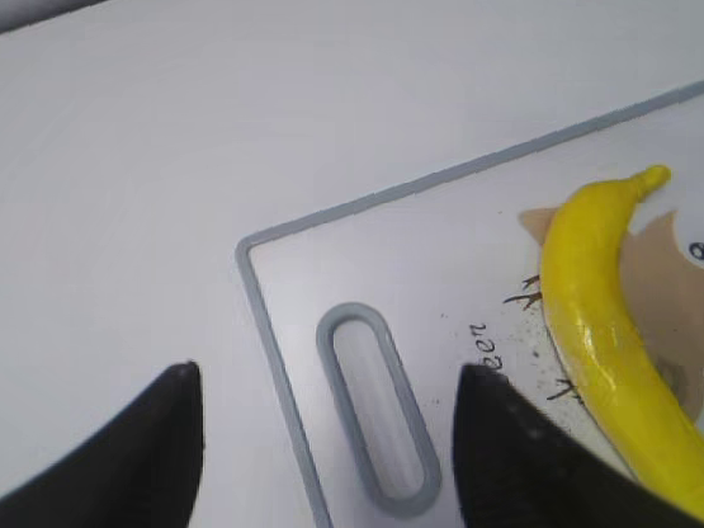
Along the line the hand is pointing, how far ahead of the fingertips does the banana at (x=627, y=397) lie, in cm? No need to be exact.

15 centimeters

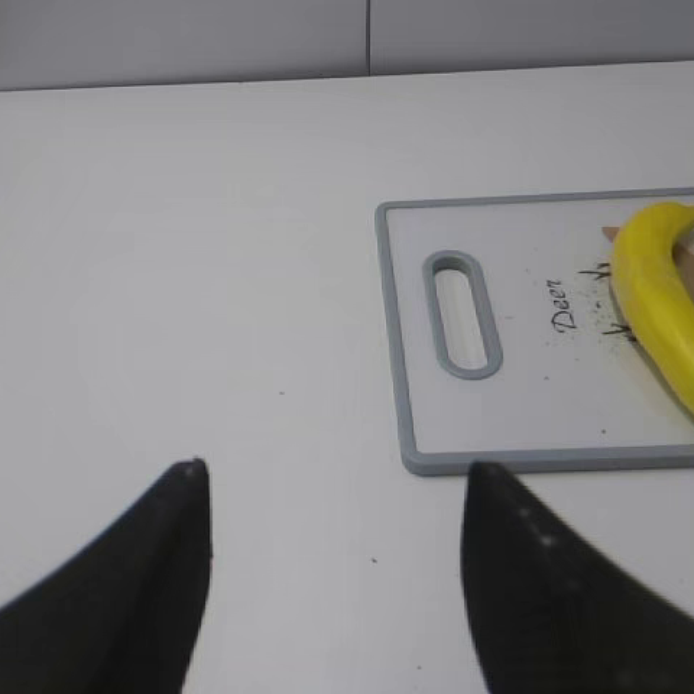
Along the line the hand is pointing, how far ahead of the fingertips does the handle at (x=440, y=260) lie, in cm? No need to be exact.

38 centimeters

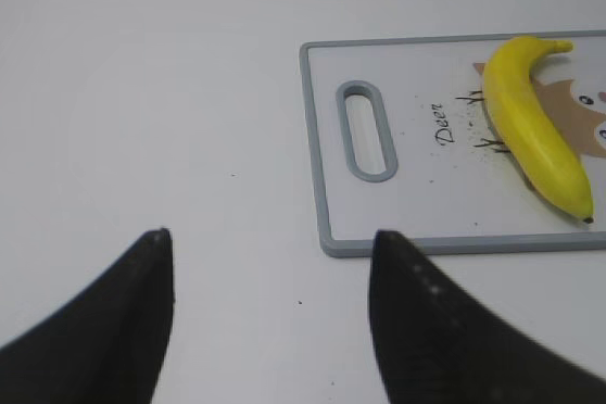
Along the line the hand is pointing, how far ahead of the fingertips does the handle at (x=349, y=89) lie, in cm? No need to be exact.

37 centimeters

